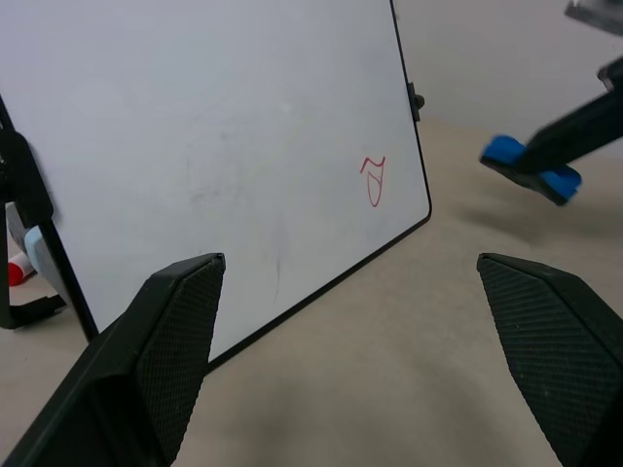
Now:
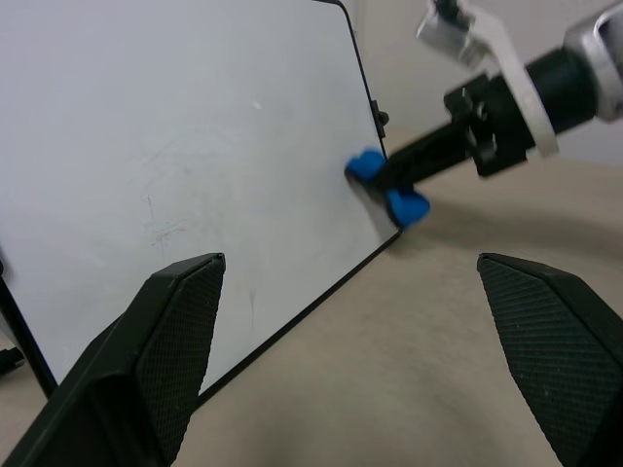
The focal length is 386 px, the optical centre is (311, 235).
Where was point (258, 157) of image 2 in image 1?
[292, 130]
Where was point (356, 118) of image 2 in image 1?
[391, 100]
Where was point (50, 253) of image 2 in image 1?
[95, 203]
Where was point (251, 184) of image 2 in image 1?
[284, 156]
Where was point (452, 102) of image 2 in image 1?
moved
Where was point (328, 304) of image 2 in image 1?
[350, 280]
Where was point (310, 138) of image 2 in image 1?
[343, 116]
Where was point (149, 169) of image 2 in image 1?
[189, 133]
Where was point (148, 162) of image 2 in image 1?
[188, 127]
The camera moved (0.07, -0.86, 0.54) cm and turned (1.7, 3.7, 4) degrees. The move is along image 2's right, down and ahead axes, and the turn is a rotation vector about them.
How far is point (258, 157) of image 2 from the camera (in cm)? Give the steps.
Match in image 1: (292, 130)
Lens distortion: small
Without the rotation = (292, 130) rotated by (-1.7, -3.7, -4) degrees = (260, 144)
Parallax in y = 144 − 157 = -13 px
Pixels from centre = 144 − 235 = -91 px
Depth = (focal length × move down − pixels from centre × move ahead) ÷ parallax = (386 × (-0.86) − (-91) × 0.54) ÷ (-13) = (-331.96 − (-49.14)) ÷ (-13) = -282.82 ÷ (-13) = 21.8 cm
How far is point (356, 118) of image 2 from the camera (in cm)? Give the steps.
Match in image 1: (391, 100)
Lens distortion: small
Without the rotation = (391, 100) rotated by (-1.7, -3.7, -4) degrees = (356, 110)
Parallax in y = 110 − 118 = -8 px, too small to triangulate
Estimated depth ≈ 31.3 cm
